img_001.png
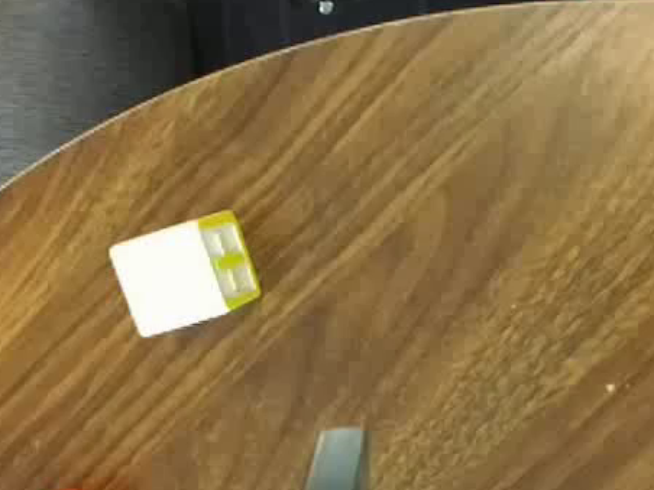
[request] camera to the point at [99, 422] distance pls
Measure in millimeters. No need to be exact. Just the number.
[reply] 384
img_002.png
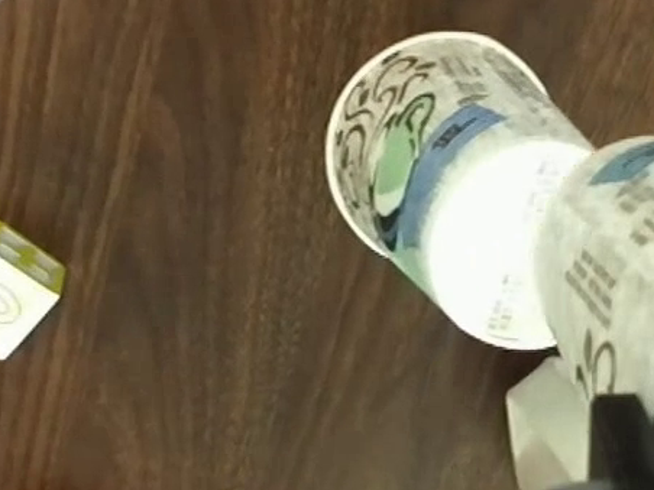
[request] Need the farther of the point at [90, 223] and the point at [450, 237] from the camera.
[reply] point at [90, 223]
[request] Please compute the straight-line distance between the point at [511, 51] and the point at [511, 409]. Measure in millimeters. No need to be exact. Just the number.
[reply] 137
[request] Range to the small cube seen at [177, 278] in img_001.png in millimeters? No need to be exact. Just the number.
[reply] 334
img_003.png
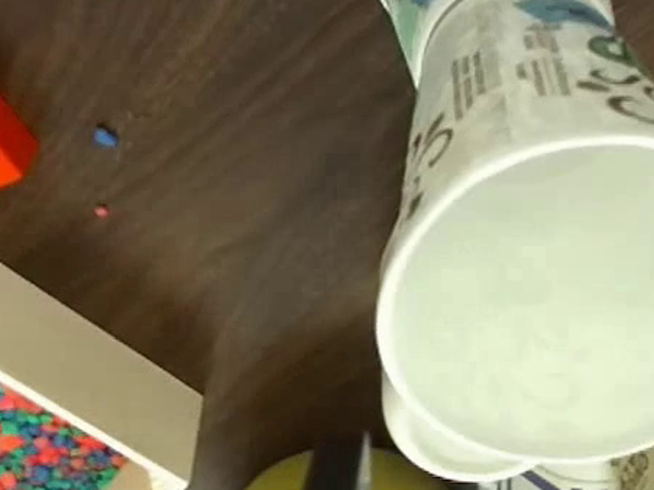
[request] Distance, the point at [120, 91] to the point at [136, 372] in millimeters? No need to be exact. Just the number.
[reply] 138
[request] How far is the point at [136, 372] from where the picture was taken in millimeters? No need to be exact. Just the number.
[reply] 514
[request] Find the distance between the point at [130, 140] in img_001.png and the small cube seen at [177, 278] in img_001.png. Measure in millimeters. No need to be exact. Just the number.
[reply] 57
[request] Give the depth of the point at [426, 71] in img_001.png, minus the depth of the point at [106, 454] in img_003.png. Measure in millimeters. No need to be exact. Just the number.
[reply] -211
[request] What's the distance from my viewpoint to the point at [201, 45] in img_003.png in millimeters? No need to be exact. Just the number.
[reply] 439
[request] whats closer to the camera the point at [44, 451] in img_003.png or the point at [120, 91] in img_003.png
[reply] point at [120, 91] in img_003.png
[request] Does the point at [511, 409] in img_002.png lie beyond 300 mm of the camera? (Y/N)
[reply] Y
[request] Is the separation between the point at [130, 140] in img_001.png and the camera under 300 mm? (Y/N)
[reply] N
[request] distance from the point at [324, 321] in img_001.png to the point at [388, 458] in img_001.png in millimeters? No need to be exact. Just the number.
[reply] 51
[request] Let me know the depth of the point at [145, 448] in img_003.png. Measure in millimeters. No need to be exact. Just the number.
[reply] 480
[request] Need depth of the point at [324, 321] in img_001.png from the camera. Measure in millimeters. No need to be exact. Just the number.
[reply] 354
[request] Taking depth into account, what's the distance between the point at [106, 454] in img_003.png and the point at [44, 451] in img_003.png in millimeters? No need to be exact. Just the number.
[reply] 30
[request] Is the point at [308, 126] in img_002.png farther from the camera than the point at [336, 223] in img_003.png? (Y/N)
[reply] N
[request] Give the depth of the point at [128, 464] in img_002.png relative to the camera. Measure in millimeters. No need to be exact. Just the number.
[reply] 421
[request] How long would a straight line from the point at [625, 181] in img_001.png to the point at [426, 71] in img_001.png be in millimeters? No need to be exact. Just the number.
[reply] 70
